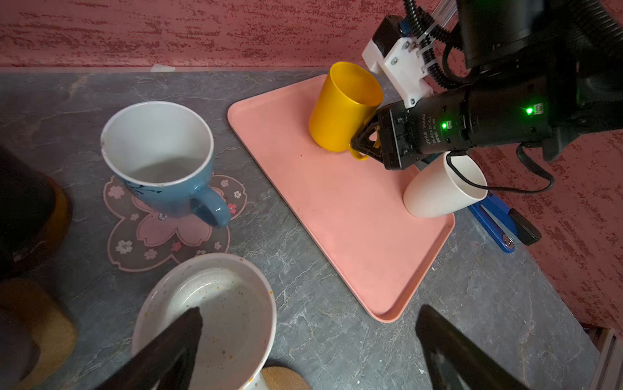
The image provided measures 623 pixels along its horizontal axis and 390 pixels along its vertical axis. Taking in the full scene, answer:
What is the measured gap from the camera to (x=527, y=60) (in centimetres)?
16.0

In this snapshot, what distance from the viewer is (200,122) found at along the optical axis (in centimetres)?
20.8

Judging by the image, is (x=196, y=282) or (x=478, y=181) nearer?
(x=196, y=282)

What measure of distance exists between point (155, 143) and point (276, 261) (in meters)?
0.182

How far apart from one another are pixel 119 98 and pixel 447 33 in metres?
0.406

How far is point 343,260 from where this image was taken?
313 millimetres

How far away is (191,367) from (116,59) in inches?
17.04

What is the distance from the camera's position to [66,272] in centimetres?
21.1

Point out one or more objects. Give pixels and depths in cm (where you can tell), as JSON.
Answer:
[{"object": "speckled white cup", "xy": [219, 304]}, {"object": "flower coaster", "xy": [161, 236], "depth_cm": 24.8}, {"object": "light blue cup", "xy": [161, 158], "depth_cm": 23.8}, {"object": "tabletop", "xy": [303, 270], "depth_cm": 29.0}, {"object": "yellow cup", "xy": [340, 111], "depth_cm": 29.2}]

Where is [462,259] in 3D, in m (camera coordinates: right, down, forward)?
(0.275, 0.111, 0.395)

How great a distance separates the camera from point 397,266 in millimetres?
339

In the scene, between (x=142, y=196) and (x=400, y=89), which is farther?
(x=400, y=89)

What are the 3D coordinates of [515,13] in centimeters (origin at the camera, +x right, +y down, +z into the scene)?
(14.0, -11.4, 14.9)

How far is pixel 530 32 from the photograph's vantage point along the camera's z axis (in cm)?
15.0

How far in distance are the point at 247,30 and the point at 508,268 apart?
63.9 centimetres

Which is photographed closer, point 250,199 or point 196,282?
point 196,282

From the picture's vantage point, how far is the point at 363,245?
33.3 centimetres

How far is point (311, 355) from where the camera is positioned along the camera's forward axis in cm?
25.1
